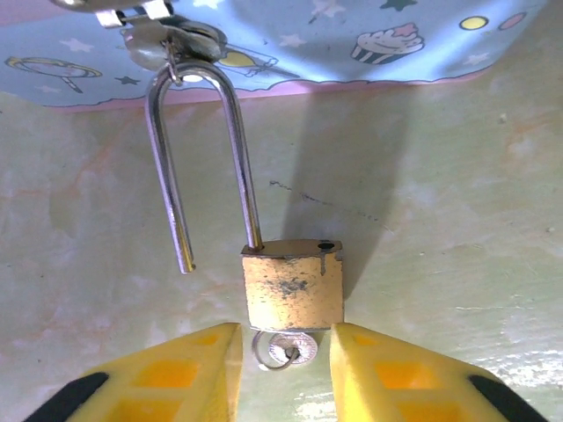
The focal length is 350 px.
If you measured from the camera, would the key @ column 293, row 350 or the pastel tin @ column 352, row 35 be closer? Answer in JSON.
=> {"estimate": "pastel tin"}
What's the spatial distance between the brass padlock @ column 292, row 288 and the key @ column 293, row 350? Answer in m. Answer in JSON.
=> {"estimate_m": 0.028}
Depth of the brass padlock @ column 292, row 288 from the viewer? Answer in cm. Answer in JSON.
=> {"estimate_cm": 9.8}
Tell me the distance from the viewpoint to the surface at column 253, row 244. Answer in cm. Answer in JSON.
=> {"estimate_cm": 10.4}
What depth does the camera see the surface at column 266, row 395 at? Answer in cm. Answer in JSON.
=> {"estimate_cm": 11.9}
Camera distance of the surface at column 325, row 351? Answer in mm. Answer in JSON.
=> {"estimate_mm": 115}
